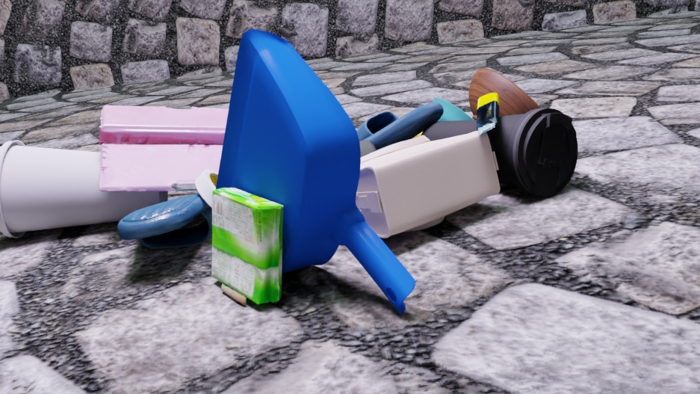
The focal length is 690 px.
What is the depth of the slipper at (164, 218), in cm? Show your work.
Opposite edges: (120, 237), (210, 212)
Physical size parallel to the image plane ≈ 11.1 cm
Apparent size = √((210 - 120)² + (237 - 212)²) = 93 px
Depth = focal length × physical size / apparent size = 690 × 11.1 / 93 = 82.4 cm
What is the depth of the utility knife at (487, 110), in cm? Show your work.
Opposite edges: (487, 93), (487, 132)
Physical size parallel to the image plane ≈ 4.8 cm
Apparent size = 132 - 93 = 39 px
Depth = focal length × physical size / apparent size = 690 × 4.8 / 39 = 84.9 cm
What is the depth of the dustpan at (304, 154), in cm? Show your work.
Opposite edges: (232, 82), (404, 310)
Physical size parallel to the image plane ≈ 26.8 cm
Apparent size = √((404 - 232)² + (310 - 82)²) = 286 px
Depth = focal length × physical size / apparent size = 690 × 26.8 / 286 = 64.7 cm
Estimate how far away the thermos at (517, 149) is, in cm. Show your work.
Opposite edges: (429, 138), (571, 118)
Physical size parallel to the image plane ≈ 18.9 cm
Apparent size = √((571 - 429)² + (138 - 118)²) = 143 px
Depth = focal length × physical size / apparent size = 690 × 18.9 / 143 = 91.2 cm
